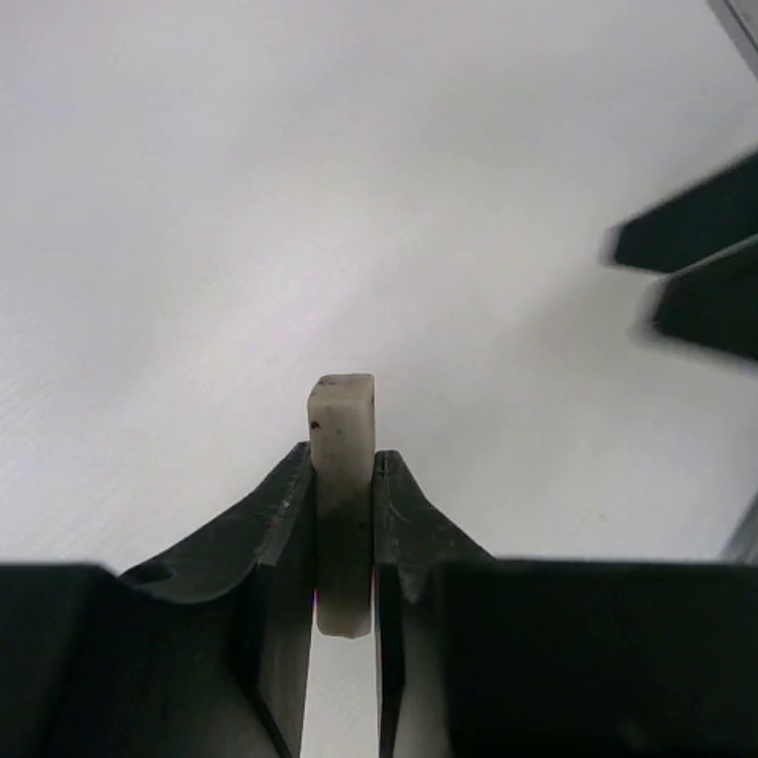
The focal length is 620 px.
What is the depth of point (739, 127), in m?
0.47
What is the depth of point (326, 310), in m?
0.32
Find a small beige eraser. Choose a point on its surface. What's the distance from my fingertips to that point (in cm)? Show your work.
Where the fingertips would meet: pixel (345, 459), depth ≈ 14.9 cm
Small beige eraser: pixel (345, 458), depth ≈ 11.9 cm
Ahead = object depth - fingertip depth = 11.9 - 14.9 = -3.0 cm
Right of the fingertips ≈ 0.1 cm
Down from the fingertips ≈ -0.3 cm
Total distance = sqrt(ahead^2 + right^2 + down^2) = sqrt((-3.0)^2 + 0.1^2 + (-0.3)^2) = 3.0 cm
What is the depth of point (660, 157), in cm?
43.2
